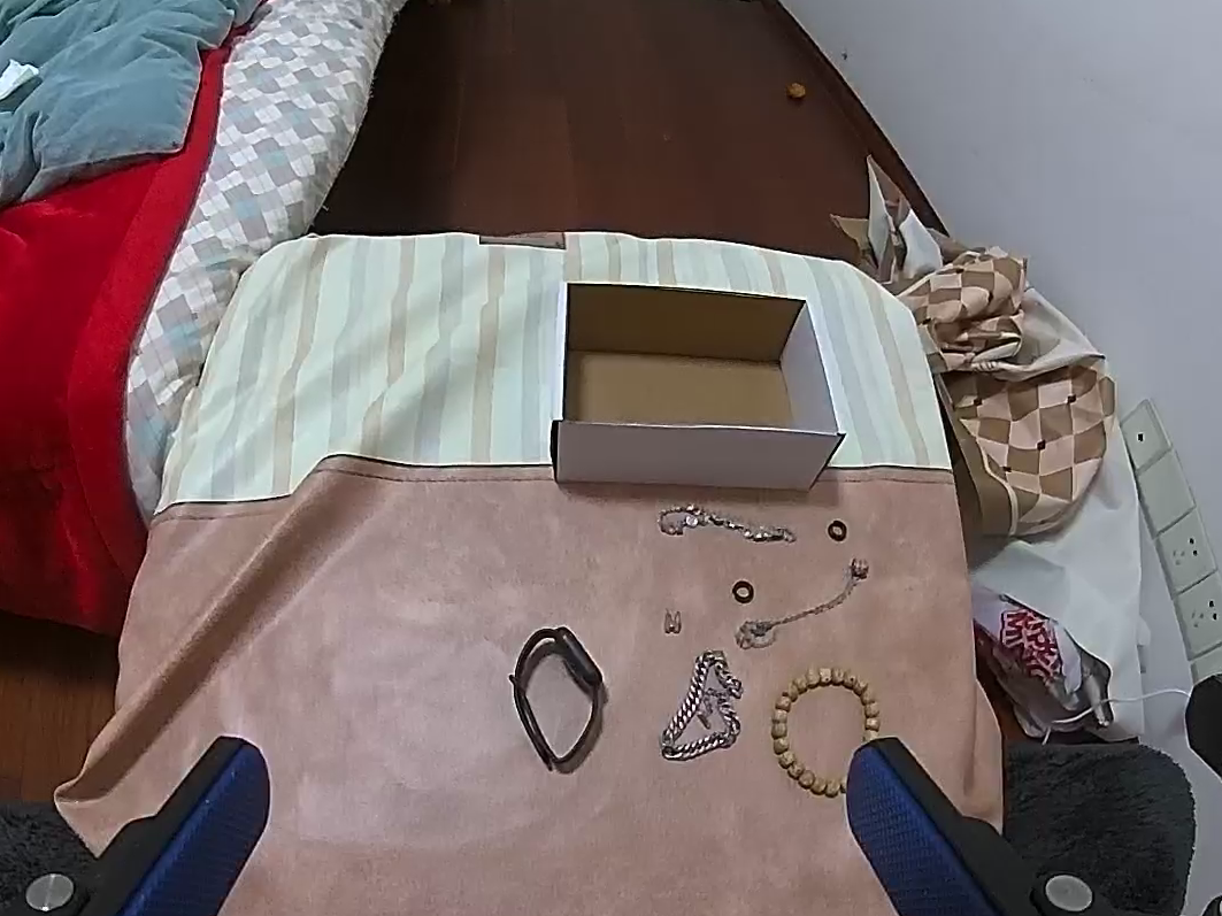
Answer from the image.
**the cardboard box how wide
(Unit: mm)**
I'd estimate 193 mm.

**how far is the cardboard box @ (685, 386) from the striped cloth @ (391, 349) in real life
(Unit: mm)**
Looks like 223 mm.

